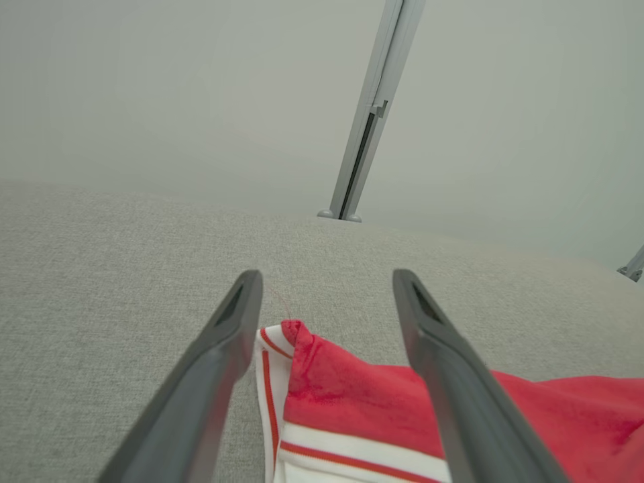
Q: So how far away from us is point (404,23) in this picture? In cm, please. Leave out the unit.
A: 61.7
Q: distance from camera to point (43,341)? In cm, please. Leave out the unit.
A: 19.0
Q: Point (528,367): more than 12 centimetres from the lens or not?
A: yes
